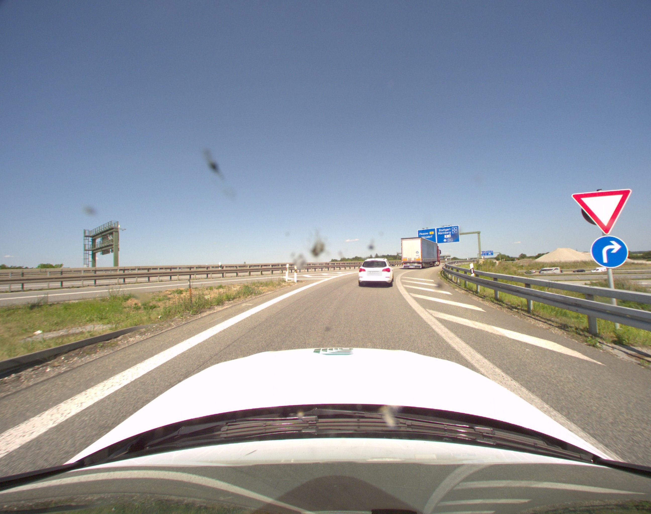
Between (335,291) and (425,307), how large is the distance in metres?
4.45

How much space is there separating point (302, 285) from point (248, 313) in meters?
6.76

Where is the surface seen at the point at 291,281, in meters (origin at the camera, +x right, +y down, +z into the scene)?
(-2.31, 1.55, 14.80)

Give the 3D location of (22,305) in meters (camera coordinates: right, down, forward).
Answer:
(-9.36, 1.51, 7.41)

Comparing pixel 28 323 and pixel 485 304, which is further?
pixel 485 304

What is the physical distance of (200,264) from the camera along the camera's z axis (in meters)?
19.2

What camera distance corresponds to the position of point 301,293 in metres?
10.1

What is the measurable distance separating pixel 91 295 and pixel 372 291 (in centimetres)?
1123

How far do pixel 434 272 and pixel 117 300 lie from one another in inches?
924

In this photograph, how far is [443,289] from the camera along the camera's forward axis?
38.4ft

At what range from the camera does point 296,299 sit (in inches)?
347

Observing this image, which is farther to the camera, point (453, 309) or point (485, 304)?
point (485, 304)

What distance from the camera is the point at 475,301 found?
854 centimetres

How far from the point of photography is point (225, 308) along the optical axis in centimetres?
719

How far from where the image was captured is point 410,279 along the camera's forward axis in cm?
1656

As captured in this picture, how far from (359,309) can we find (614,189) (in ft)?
22.3

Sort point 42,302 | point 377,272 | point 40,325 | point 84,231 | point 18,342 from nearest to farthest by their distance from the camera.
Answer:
1. point 18,342
2. point 40,325
3. point 42,302
4. point 377,272
5. point 84,231

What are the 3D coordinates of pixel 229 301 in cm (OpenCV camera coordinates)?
(-363, 163, 876)

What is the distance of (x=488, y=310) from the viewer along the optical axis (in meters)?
7.13

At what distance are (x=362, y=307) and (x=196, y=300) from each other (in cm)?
492

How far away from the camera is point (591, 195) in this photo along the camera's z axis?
583 centimetres

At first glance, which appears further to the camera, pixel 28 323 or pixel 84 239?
pixel 84 239

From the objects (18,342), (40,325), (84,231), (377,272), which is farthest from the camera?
(84,231)
